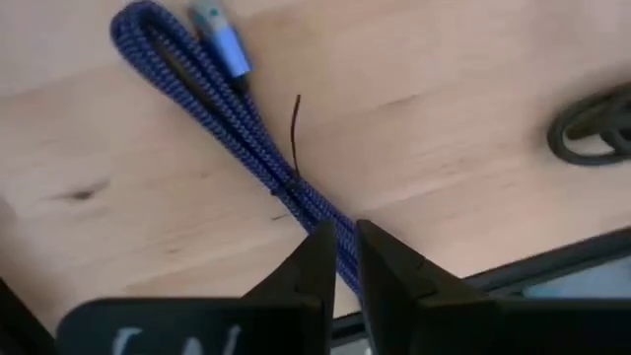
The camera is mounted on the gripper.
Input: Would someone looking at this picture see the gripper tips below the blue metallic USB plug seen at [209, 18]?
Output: yes
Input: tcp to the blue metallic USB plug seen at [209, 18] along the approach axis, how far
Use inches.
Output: 1.1
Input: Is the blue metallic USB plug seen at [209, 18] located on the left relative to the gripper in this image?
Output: yes
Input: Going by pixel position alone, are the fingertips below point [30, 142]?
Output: yes
